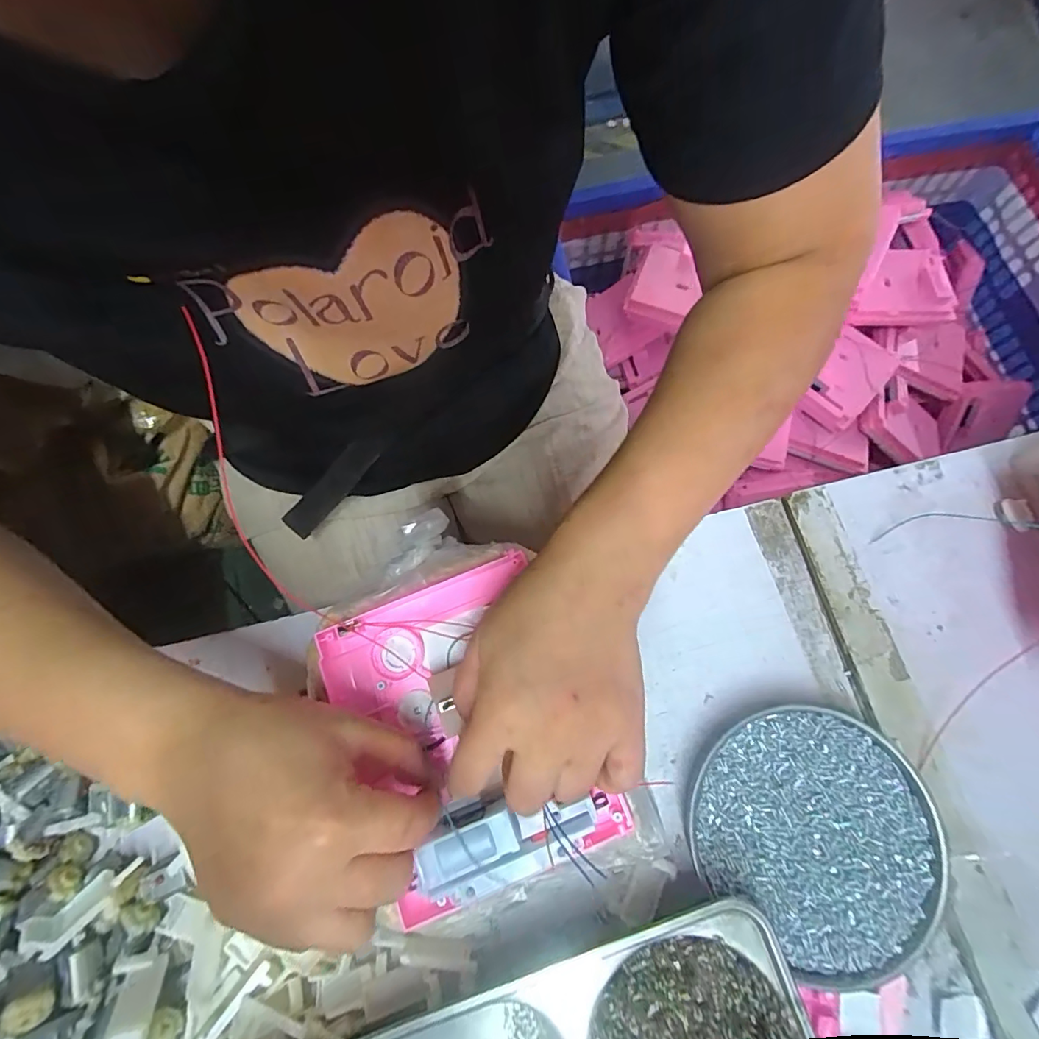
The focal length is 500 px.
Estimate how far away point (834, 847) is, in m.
0.276
